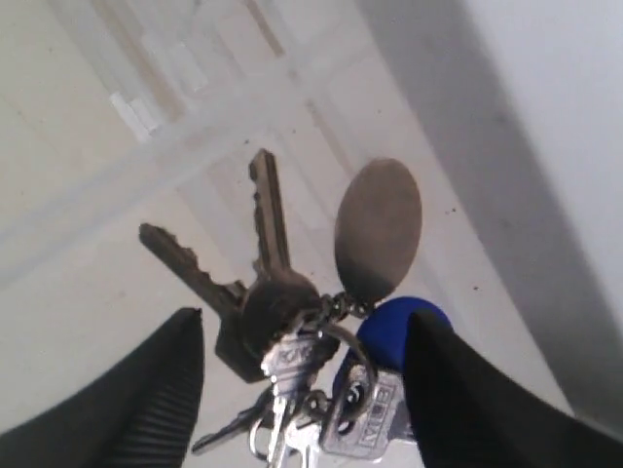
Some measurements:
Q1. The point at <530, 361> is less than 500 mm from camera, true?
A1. yes

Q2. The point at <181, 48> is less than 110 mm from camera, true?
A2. no

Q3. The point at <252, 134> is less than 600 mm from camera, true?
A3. yes

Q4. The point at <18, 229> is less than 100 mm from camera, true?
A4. no

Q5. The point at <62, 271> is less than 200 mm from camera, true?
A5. no

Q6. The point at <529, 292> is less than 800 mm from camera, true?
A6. yes

